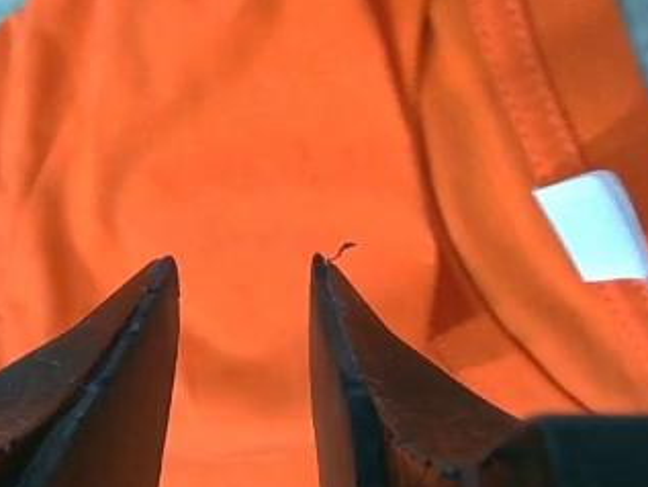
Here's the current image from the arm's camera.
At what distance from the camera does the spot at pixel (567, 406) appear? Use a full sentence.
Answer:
The distance from the camera to the spot at pixel (567, 406) is 21.5 centimetres.
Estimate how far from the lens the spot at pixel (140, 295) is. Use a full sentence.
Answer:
The image puts the spot at pixel (140, 295) at a depth of 12.4 centimetres.
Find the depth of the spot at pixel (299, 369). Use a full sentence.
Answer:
The spot at pixel (299, 369) is at a depth of 23.5 centimetres.
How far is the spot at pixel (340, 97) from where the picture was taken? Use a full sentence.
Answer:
From the lens, the spot at pixel (340, 97) is about 19.9 centimetres away.
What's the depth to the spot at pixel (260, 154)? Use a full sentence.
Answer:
Seen from the camera, the spot at pixel (260, 154) lies at a depth of 21.5 centimetres.
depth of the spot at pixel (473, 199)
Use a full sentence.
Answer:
Looking through the camera, the spot at pixel (473, 199) is about 20.1 centimetres away.
